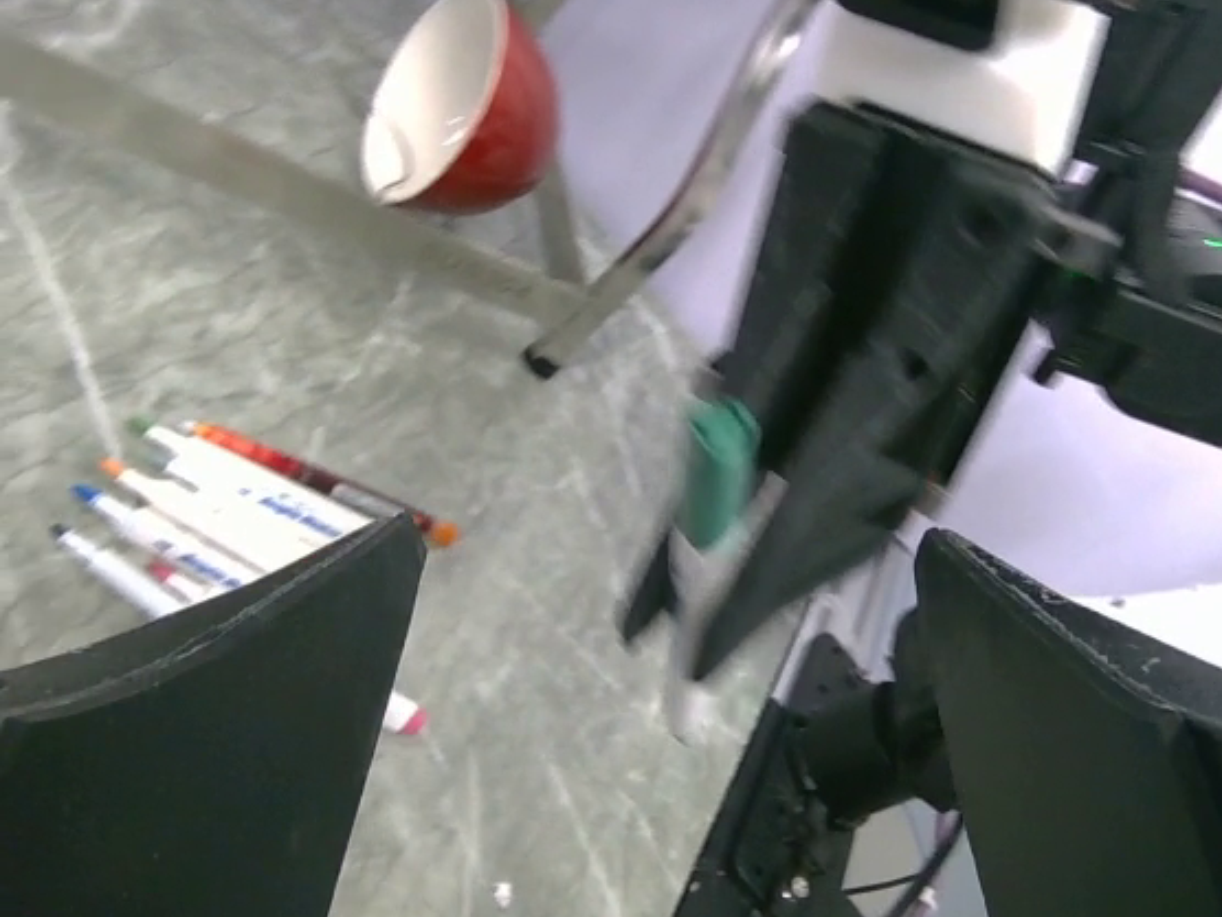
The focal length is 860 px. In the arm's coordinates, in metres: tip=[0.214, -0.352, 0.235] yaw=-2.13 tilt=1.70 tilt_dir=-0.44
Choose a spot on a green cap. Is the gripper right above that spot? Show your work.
Green cap: at (726, 434)
Spot straight below the gripper: (176, 904)
Error right in the image: about 0.002 m
Error up in the image: about 0.019 m
Image right, in the arm's axes = (cos(yaw), sin(yaw)) = (cos(-2.13), sin(-2.13)) = (-0.531, -0.848)
Image up, in the arm's axes = (-sin(yaw), cos(yaw)) = (0.848, -0.531)
Move = error right * image right + error up * image up = 0.002 * (-0.531, -0.848) + 0.019 * (0.848, -0.531) = (0.015, -0.012) m
New position = tip + move = (0.214, -0.352) + (0.015, -0.012) = (0.229, -0.364) m
Length of the move = sqrt(0.015^2 + (-0.012)^2) = 0.019 m
Lined up (within 0.02 m)? 0.019 < 0.02, so yes
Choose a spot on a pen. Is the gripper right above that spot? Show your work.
Pen: at (324, 480)
Spot straight below the gripper: (176, 904)
Error right in the image: about -0.019 m, after correcting for the viewing angle (in raw pixels, the point is right of the landing spot)
Error up in the image: about 0.159 m
Image right, in the arm's axes = (cos(yaw), sin(yaw)) = (cos(-2.13), sin(-2.13)) = (-0.531, -0.848)
Image up, in the arm's axes = (-sin(yaw), cos(yaw)) = (0.848, -0.531)
Move = error right * image right + error up * image up = -0.019 * (-0.531, -0.848) + 0.159 * (0.848, -0.531) = (0.145, -0.068) m
New position = tip + move = (0.214, -0.352) + (0.145, -0.068) = (0.359, -0.420) m
Length of the move = sqrt(0.145^2 + (-0.068)^2) = 0.160 m
Lined up (within 0.02 m)? 0.160 >= 0.02, so no
